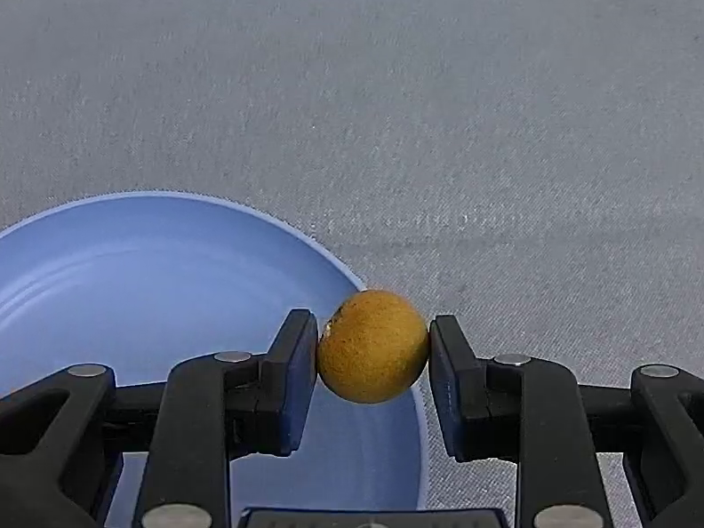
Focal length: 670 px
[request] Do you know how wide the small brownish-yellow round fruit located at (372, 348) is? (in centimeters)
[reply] about 2.3 centimeters
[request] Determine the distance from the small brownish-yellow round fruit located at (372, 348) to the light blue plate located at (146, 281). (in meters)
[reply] about 0.142 meters
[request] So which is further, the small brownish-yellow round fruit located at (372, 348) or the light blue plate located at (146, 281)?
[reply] the light blue plate
